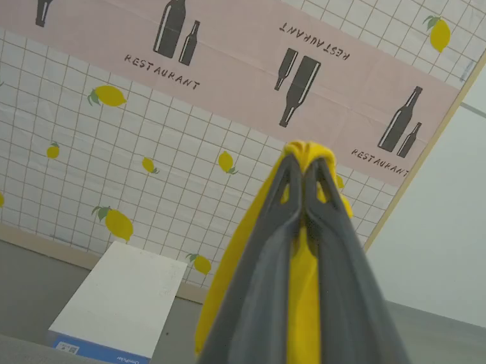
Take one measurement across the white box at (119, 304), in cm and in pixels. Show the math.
Physical span ≈ 21.9 cm
Opposite edges: (78, 289), (164, 322)
Apparent span = sqrt((164 - 78)^2 + (322 - 289)^2) = 92 px
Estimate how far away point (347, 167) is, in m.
0.850
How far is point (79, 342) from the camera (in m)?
0.633
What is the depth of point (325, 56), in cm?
74.6
